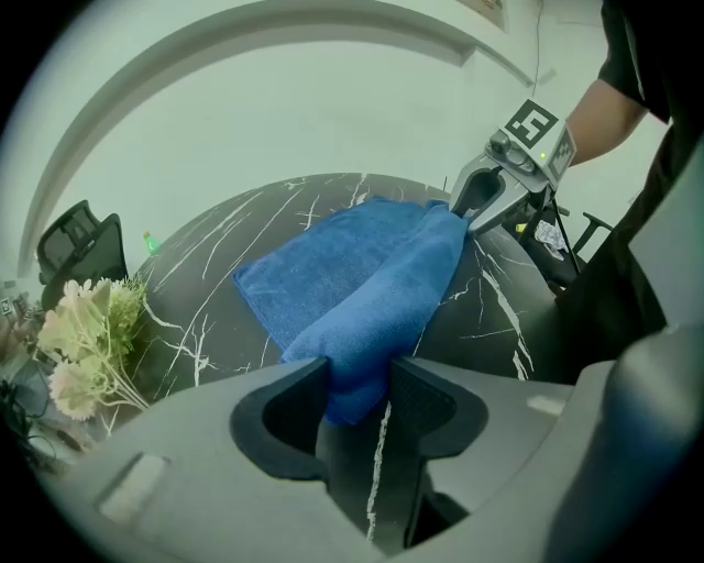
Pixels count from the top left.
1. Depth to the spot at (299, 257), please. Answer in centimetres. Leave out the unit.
19.5
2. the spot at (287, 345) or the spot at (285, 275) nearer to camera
spot at (287, 345)
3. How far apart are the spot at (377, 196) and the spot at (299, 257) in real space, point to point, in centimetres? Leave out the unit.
22.9
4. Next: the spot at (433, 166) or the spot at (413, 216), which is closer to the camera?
spot at (413, 216)
